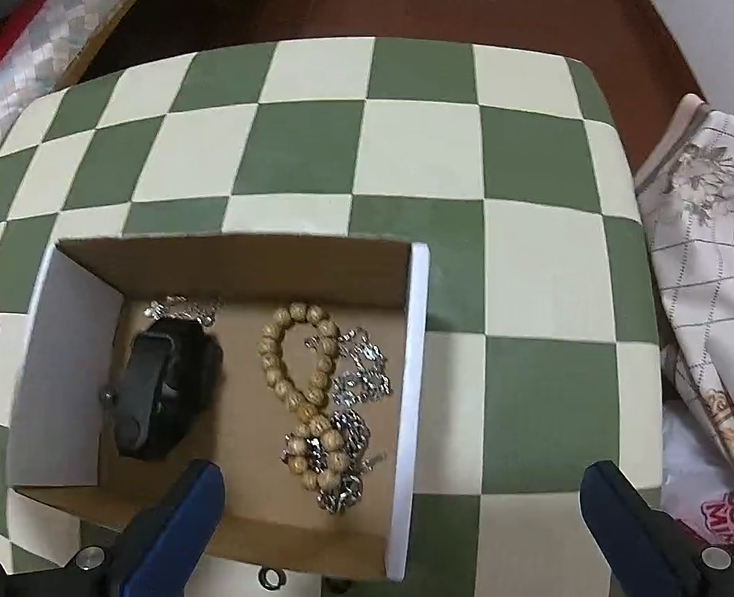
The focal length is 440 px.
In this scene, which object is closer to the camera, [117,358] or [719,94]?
[117,358]

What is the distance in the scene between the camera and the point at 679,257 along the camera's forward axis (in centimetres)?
47.8

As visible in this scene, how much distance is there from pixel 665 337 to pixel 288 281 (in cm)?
55.6

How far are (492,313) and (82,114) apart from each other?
0.380 metres

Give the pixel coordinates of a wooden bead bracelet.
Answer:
(298, 369)

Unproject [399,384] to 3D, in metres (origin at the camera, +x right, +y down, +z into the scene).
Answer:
(0.016, 0.042, 0.212)

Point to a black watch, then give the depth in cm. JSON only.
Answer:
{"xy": [160, 387], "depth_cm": 17.2}

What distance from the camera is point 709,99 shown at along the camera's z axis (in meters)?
0.739

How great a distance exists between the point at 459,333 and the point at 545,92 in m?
0.198

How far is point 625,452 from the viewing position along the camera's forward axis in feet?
0.631

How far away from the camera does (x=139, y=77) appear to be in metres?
0.316

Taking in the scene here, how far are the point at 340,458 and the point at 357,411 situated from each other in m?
0.033

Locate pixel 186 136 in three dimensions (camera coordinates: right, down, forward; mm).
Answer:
(-131, -119, 282)

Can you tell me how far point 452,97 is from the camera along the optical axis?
277mm

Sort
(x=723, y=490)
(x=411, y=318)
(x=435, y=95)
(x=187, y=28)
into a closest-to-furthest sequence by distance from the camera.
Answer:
(x=411, y=318), (x=435, y=95), (x=723, y=490), (x=187, y=28)

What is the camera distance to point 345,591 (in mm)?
180

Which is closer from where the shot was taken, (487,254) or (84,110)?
(487,254)

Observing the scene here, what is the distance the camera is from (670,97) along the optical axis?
86.5cm

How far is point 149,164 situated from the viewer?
0.277m

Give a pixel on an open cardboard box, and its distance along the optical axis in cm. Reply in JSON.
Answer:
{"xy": [416, 355], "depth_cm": 14.6}
